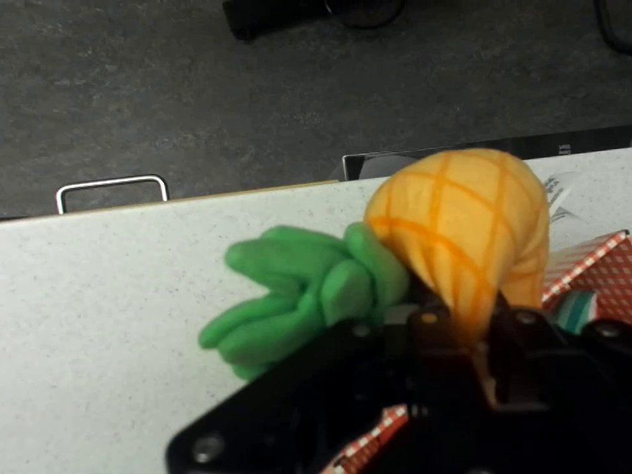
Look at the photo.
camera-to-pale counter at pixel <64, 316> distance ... 40.7cm
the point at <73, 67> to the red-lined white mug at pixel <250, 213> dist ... not in the image
